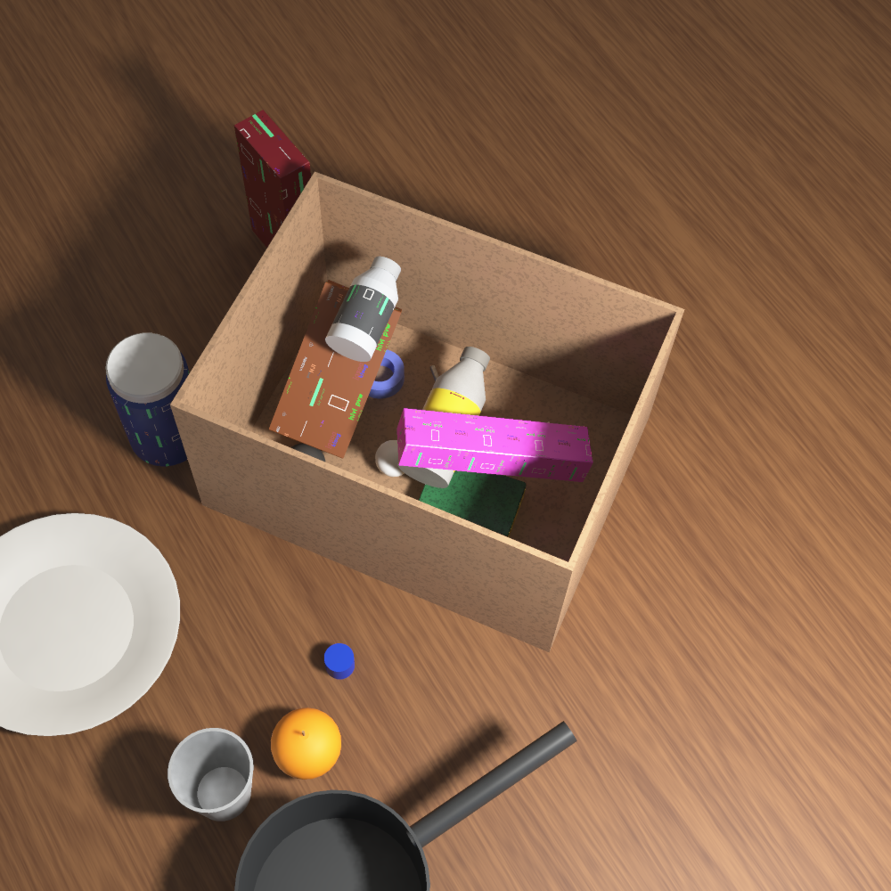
How far do you reckon the bottle seen at (365, 311) is from the spot at pixel (94, 600), in m? Roughly is fine.

around 0.4 metres

delta depth the spot at pixel (302, 131) vs the bottle seen at (365, 311), in m? Roughly is fine.

around 0.3 metres

please estimate depth for the cylinder seen at (339, 661)
I need it in m. Roughly is fine.

around 1.3 metres

